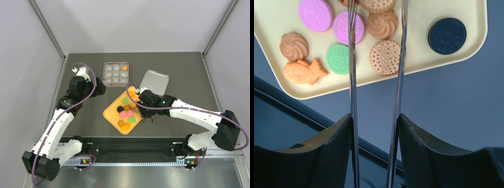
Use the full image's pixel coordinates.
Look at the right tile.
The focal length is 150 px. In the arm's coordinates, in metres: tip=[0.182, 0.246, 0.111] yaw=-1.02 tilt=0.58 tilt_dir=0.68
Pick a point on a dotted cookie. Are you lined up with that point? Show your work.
Dotted cookie: pixel (385, 57)
Going straight down, the gripper lands at: (381, 89)
Error right in the image ≈ 0.006 m
Error up in the image ≈ 0.052 m
Image right, in the arm's axes = (cos(yaw), sin(yaw)) = (cos(-1.02), sin(-1.02)) = (0.523, -0.852)
Image up, in the arm's axes = (-sin(yaw), cos(yaw)) = (0.852, 0.523)
Move = error right × image right + error up × image up = 0.006 × (0.523, -0.852) + 0.052 × (0.852, 0.523) = (0.047, 0.022) m
New position = tip + move = (0.182, 0.246) + (0.047, 0.022) = (0.229, 0.268) m
Distance to move = √(0.047² + 0.022²) = 0.052 m
Lined up (within 0.02 m)? 0.052 ≥ 0.02, so no
